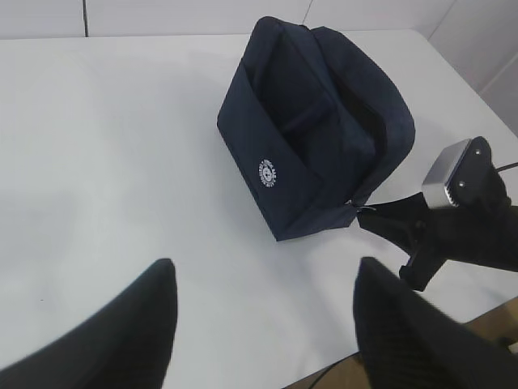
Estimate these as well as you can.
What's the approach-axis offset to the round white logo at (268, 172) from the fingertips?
36 cm

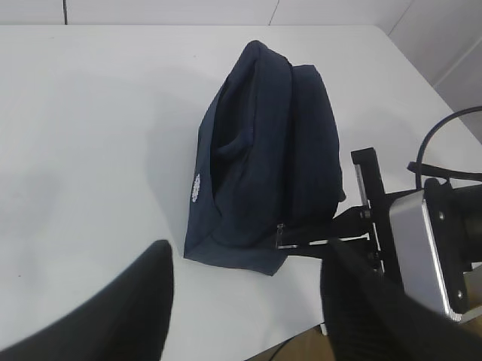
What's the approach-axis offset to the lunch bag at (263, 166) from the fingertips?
18 cm

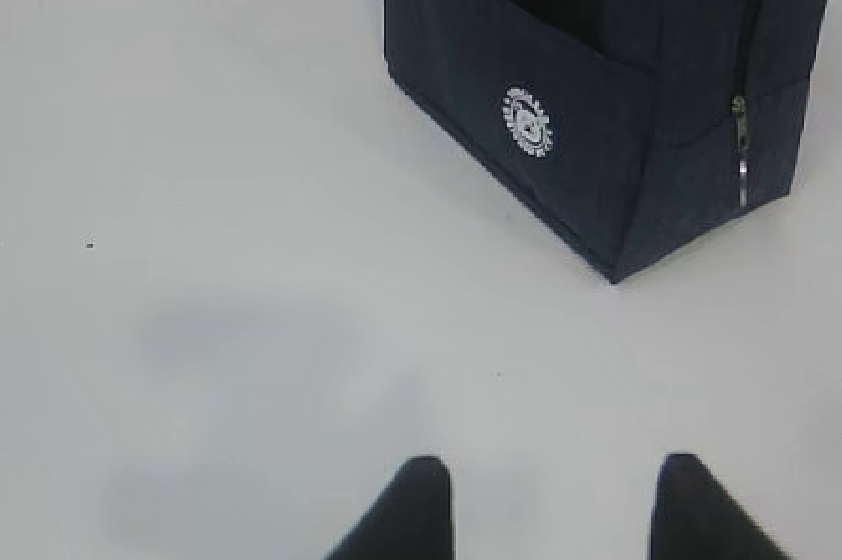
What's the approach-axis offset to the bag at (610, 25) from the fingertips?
27 cm

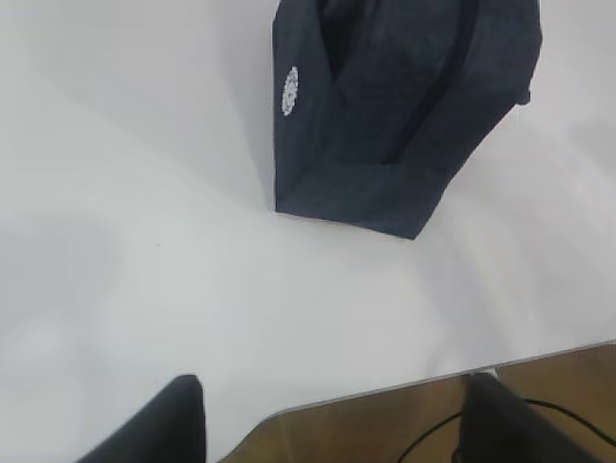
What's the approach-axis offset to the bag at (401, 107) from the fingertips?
25 cm

